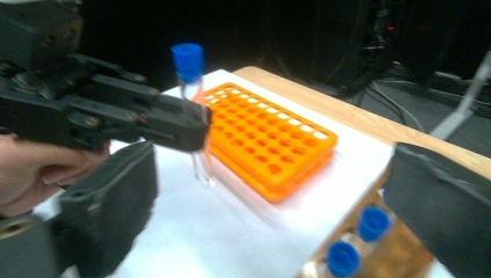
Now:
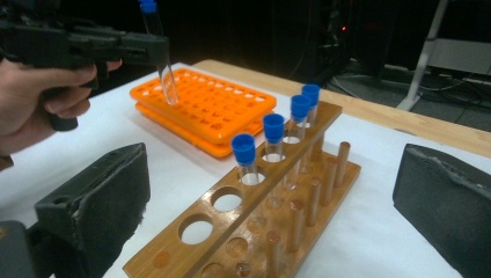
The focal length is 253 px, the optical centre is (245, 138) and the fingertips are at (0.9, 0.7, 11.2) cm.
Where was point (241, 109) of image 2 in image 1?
[300, 147]
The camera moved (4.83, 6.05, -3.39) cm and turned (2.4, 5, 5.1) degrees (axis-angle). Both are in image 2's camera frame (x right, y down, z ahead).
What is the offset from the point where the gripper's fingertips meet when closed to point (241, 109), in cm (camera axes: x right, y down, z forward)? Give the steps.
In image 1: (300, 147)
Lens distortion: small
With the camera's turn undone = (300, 147) rotated by (-2.4, -5, -5.1) degrees = (278, 154)
Shift in y = 154 − 109 = 45 px
Pixels from centre = 154 − 138 = 16 px
Depth = (focal length × move down − pixels from centre × move ahead) / shift = (253 × 6.05 − 16 × (-3.39)) / 45 = (1530.65 − (-54.24)) / 45 = 1584.89 / 45 = 35.2 cm
Right of the camera = (x − centre x) × depth / focal length = (241 − 245) × 35.2 / 253 = -0.6 cm
Down from the camera = (y − centre y) × depth / focal length = (109 − 138) × 35.2 / 253 = -4.0 cm
From the fingertips = (right, down, depth) − fingertips = (-0.6, -4.0, 35.2) − (0.9, 0.7, 11.2) = (-1.5, -4.7, 24.0) cm
Between the fingers? no
